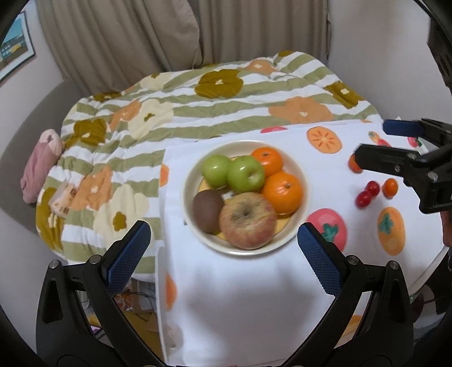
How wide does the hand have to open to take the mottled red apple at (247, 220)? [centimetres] Approximately 6.8 cm.
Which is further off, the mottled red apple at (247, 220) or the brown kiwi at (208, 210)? The brown kiwi lies farther out.
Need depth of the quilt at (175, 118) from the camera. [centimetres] The camera is 71.7 cm from the quilt at (175, 118).
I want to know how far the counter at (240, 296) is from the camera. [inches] About 7.5 in.
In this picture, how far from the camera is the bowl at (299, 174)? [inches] That's 10.1 in.
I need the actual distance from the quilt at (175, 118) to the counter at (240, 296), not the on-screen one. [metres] Looks like 0.705 m.
